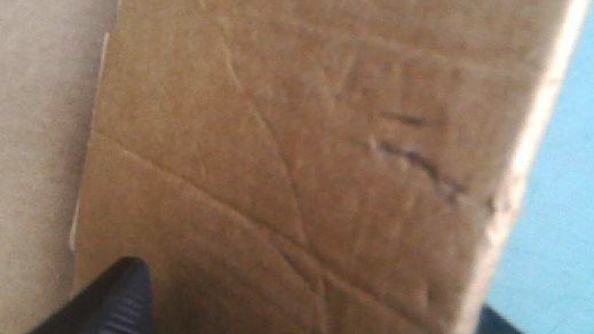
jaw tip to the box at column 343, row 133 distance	46 millimeters
